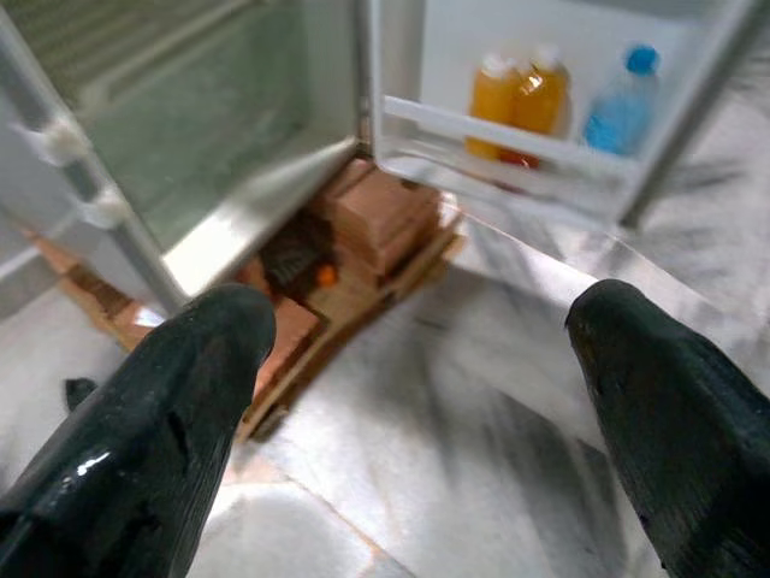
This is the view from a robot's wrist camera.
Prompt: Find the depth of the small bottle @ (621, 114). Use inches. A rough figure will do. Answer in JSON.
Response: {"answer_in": 20}

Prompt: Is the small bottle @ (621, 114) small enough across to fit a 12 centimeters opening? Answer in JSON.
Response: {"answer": true}

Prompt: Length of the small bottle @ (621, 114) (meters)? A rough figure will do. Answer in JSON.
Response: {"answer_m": 0.11}

